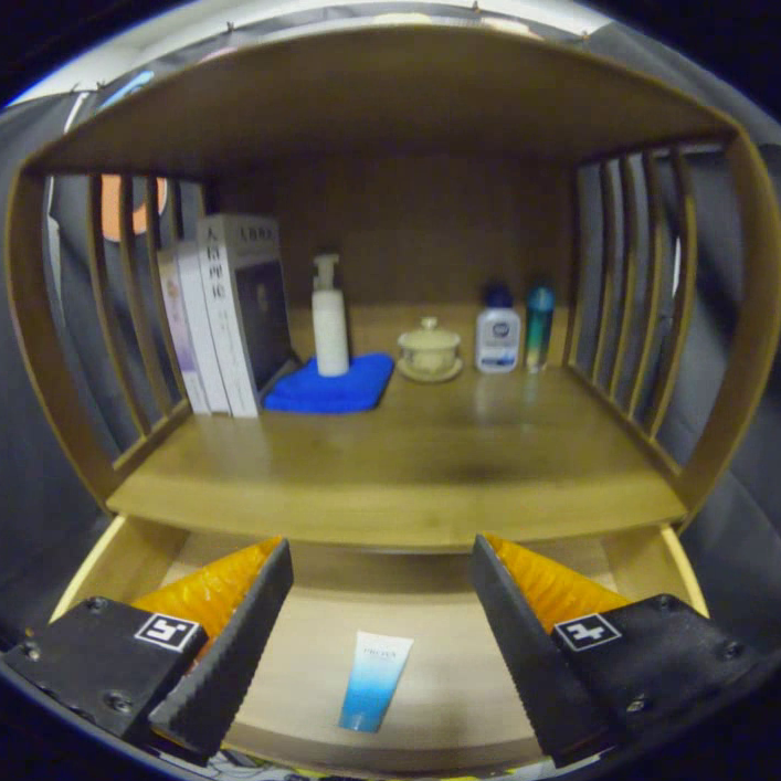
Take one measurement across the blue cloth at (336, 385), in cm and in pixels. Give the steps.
Physical size ≈ 14.8 cm
Opposite edges: (269, 392), (388, 380)
Size in pixels = √((388 - 269)² + (392 - 380)²) = 120 px
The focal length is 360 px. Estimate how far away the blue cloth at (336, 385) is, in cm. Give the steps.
Distance from the camera = focal length × physical size / size in pixels = 360 × 14.8 / 120 = 44.4 cm
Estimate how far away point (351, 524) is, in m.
0.244
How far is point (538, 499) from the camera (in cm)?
25.1
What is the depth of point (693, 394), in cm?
60.1
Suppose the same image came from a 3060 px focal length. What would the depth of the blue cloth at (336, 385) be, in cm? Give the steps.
Distance from the camera = focal length × physical size / size in pixels = 3060 × 14.8 / 120 = 377.4 cm
